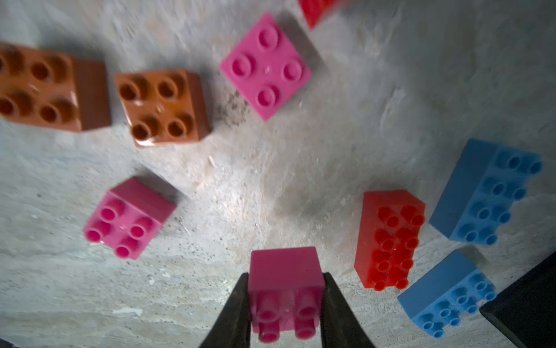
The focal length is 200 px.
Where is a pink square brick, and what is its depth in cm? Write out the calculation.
Pixel: (265, 68)
Opposite edges: (239, 90), (292, 44)
Size in pixels = sqrt((292 - 239)**2 + (90 - 44)**2) = 70 px
Physical size ~ 3.0 cm
Depth = focal length * physical size / size in pixels = 200 * 3.0 / 70 = 8.6 cm
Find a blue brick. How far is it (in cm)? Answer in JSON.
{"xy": [491, 174], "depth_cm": 11.7}
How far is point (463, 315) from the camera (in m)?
0.19
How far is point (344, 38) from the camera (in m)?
0.10
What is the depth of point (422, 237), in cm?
15.3
